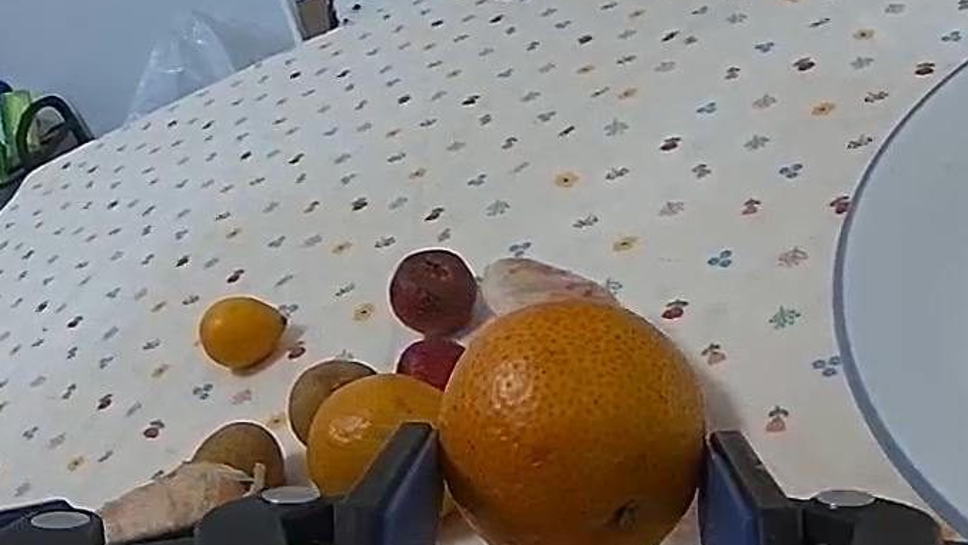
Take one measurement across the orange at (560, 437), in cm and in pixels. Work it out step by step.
True size ~ 3.2 cm
Edges: (441, 437), (704, 437)
Size in pixels = 704 - 441 = 263 px
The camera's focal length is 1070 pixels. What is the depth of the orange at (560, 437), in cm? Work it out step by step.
Distance = focal length * true size / size in pixels = 1070 * 3.2 / 263 = 13.0 cm
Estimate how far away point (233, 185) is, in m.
0.48
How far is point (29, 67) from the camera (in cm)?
185.3
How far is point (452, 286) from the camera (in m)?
0.31
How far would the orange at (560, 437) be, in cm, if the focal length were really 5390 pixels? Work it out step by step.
Distance = focal length * true size / size in pixels = 5390 * 3.2 / 263 = 65.6 cm
